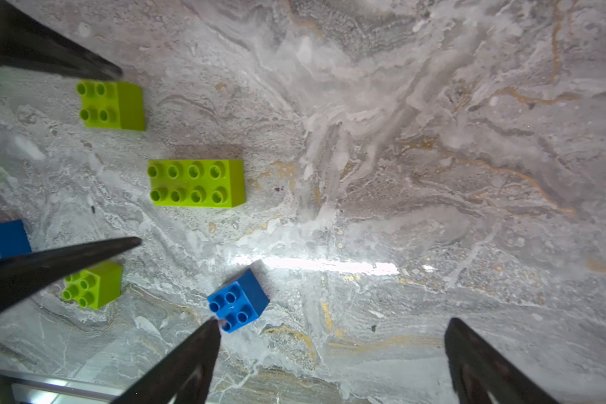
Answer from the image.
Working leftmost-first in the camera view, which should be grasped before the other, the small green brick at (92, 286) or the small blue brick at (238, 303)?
The small green brick
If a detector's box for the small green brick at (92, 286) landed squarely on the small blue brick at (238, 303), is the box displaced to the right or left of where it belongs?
Right
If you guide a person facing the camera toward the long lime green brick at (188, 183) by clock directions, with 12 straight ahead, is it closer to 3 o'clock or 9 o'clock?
3 o'clock
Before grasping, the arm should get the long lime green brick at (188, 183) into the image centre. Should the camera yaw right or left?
Left
